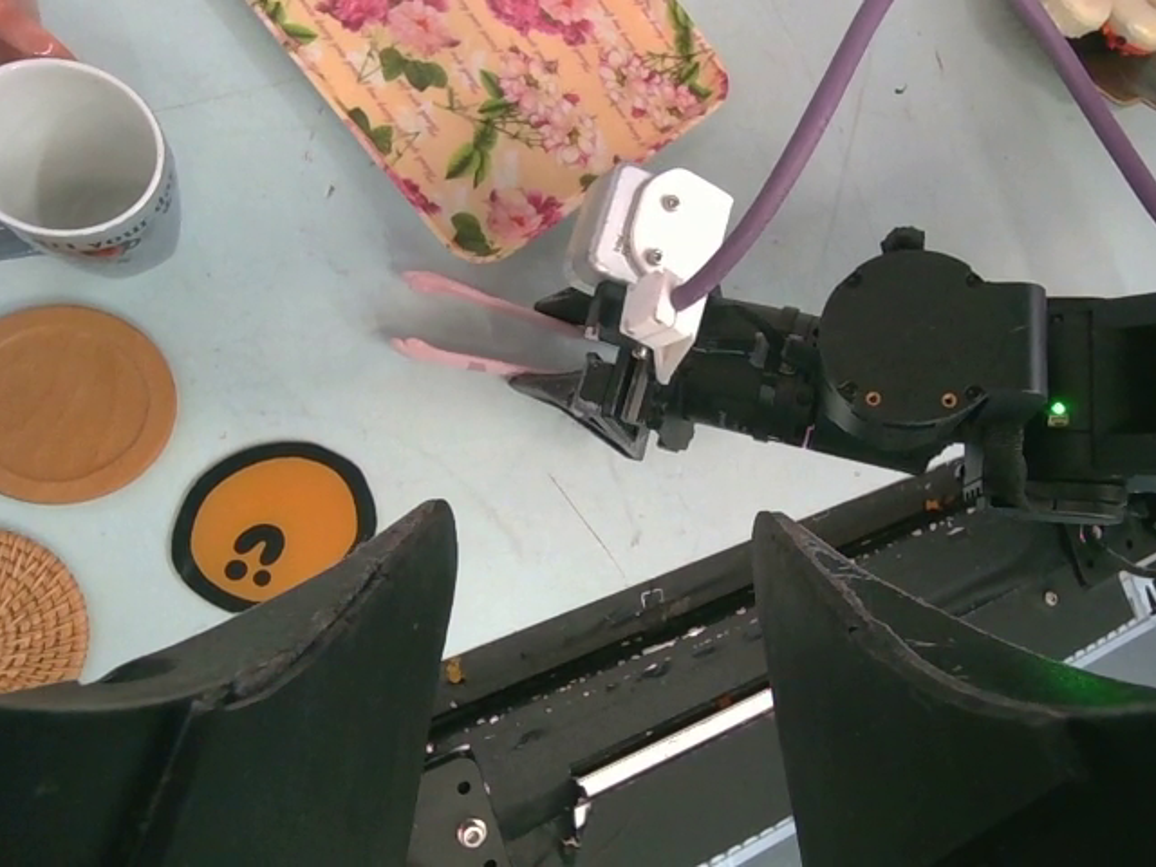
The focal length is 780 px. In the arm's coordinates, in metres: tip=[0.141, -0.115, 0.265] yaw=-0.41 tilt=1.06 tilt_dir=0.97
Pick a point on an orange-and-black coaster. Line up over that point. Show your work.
Orange-and-black coaster: at (275, 515)
Going straight down, the gripper lands at: (440, 540)
Gap right in the image ≈ -0.079 m
Gap up in the image ≈ 0.011 m
Image right, in the arm's axes = (cos(yaw), sin(yaw)) = (cos(-0.41), sin(-0.41)) = (0.917, -0.399)
Image up, in the arm's axes = (-sin(yaw), cos(yaw)) = (0.399, 0.917)
Move = gap right × image right + gap up × image up = -0.079 × (0.917, -0.399) + 0.011 × (0.399, 0.917) = (-0.068, 0.042) m
New position = tip + move = (0.141, -0.115) + (-0.068, 0.042) = (0.073, -0.073) m
Length of the move = √((-0.068)² + 0.042²) = 0.080 m
Lined up to begin with (within 0.02 m)? 0.080 ≥ 0.02, so no
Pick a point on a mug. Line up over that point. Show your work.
Mug: at (64, 167)
Going straight down, the gripper lands at: (440, 540)
Gap right in the image ≈ -0.169 m
Gap up in the image ≈ 0.159 m
Image right, in the arm's axes = (cos(yaw), sin(yaw)) = (cos(-0.41), sin(-0.41)) = (0.917, -0.399)
Image up, in the arm's axes = (-sin(yaw), cos(yaw)) = (0.399, 0.917)
Move = gap right × image right + gap up × image up = -0.169 × (0.917, -0.399) + 0.159 × (0.399, 0.917) = (-0.092, 0.213) m
New position = tip + move = (0.141, -0.115) + (-0.092, 0.213) = (0.049, 0.098) m
Length of the move = √((-0.092)² + 0.213²) = 0.232 m
Lined up to begin with (within 0.02 m)? 0.232 ≥ 0.02, so no
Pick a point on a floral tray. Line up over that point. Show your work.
Floral tray: at (499, 94)
Going straight down, the gripper lands at: (440, 540)
Gap right in the image ≈ 0.024 m
Gap up in the image ≈ 0.248 m
Image right, in the arm's axes = (cos(yaw), sin(yaw)) = (cos(-0.41), sin(-0.41)) = (0.917, -0.399)
Image up, in the arm's axes = (-sin(yaw), cos(yaw)) = (0.399, 0.917)
Move = gap right × image right + gap up × image up = 0.024 × (0.917, -0.399) + 0.248 × (0.399, 0.917) = (0.121, 0.218) m
New position = tip + move = (0.141, -0.115) + (0.121, 0.218) = (0.262, 0.103) m
Length of the move = √(0.121² + 0.218²) = 0.249 m
Lined up to begin with (within 0.02 m)? 0.249 ≥ 0.02, so no
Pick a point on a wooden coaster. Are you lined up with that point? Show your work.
Wooden coaster: at (58, 392)
Going straight down, the gripper lands at: (440, 540)
Gap right in the image ≈ -0.171 m
Gap up in the image ≈ 0.065 m
Image right, in the arm's axes = (cos(yaw), sin(yaw)) = (cos(-0.41), sin(-0.41)) = (0.917, -0.399)
Image up, in the arm's axes = (-sin(yaw), cos(yaw)) = (0.399, 0.917)
Move = gap right × image right + gap up × image up = -0.171 × (0.917, -0.399) + 0.065 × (0.399, 0.917) = (-0.131, 0.128) m
New position = tip + move = (0.141, -0.115) + (-0.131, 0.128) = (0.010, 0.013) m
Length of the move = √((-0.131)² + 0.128²) = 0.183 m
Lined up (within 0.02 m)? 0.183 ≥ 0.02, so no
